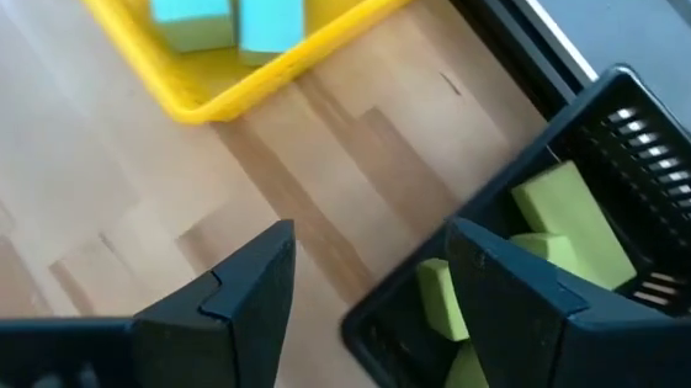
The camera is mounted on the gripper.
Prompt: The black bin at (626, 129) sideways from the fingers: how far?
(a) 0.116 m to the right
(b) 0.116 m to the left
Response: (a) 0.116 m to the right

Prompt: Is moving up or moving down in the wrist cam view what aims the gripper at the black bin at (626, 129)?
(a) down
(b) up
Response: (b) up

Prompt: Along the tool's pointing axis, how far past the tip is the black bin at (626, 129)?
(a) 0.073 m
(b) 0.035 m
(c) 0.017 m
(d) 0.008 m
Response: (a) 0.073 m

